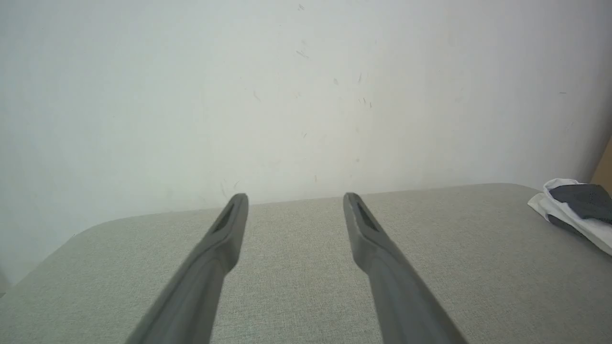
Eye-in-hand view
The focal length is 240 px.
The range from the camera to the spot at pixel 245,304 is 26.6 cm.
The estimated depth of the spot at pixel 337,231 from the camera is 38.7 cm.
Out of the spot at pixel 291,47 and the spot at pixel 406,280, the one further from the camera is the spot at pixel 291,47.
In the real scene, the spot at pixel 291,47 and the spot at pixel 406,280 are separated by 57.8 cm, point to point.
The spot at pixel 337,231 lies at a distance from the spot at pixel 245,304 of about 17.8 cm.
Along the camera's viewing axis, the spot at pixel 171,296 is 5.7 cm out.
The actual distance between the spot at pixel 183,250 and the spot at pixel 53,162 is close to 48.8 cm.
